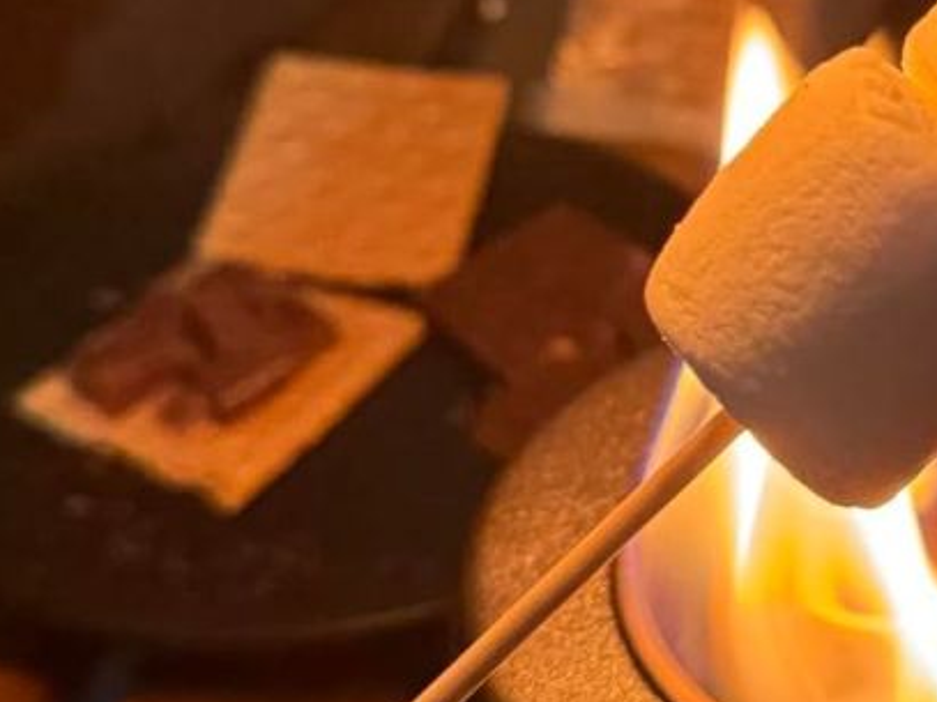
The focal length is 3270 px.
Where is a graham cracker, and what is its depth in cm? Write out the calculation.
Pixel: (249, 433)
Opposite edges: (28, 420), (420, 337)
Apparent span = √((420 − 28)² + (420 − 337)²) = 401 px
Actual span ≈ 6.5 cm
Distance from the camera = focal length × actual span / apparent span = 3270 × 6.5 / 401 = 53.0 cm
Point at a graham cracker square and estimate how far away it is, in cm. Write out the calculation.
Pixel: (355, 171)
Opposite edges: (203, 219), (500, 125)
Apparent span = √((500 − 203)² + (219 − 125)²) = 312 px
Actual span ≈ 5.6 cm
Distance from the camera = focal length × actual span / apparent span = 3270 × 5.6 / 312 = 58.7 cm
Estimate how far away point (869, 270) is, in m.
0.352
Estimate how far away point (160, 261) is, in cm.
57.0
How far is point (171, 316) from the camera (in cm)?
54.6
